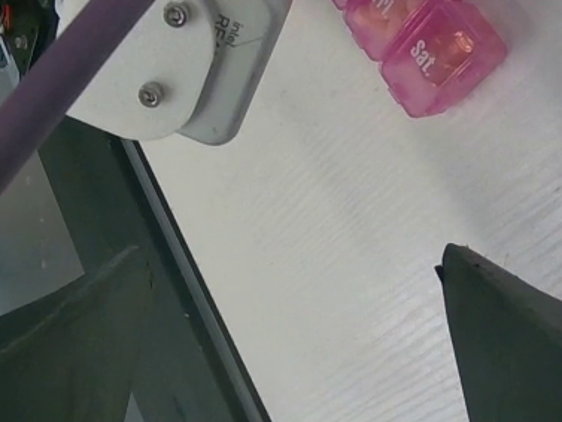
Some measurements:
Which is nearer to the camera, would you say: pixel 219,240 or pixel 522,61?
Comparing pixel 219,240 and pixel 522,61, the smaller distance from the camera belongs to pixel 522,61.
Determine the distance from pixel 63,339 to pixel 546,227. (in m)
The distance separating pixel 63,339 and pixel 546,227 is roughly 0.170 metres.
Does the camera see pixel 63,339 from a shorter distance than pixel 348,167? True or false?
True.
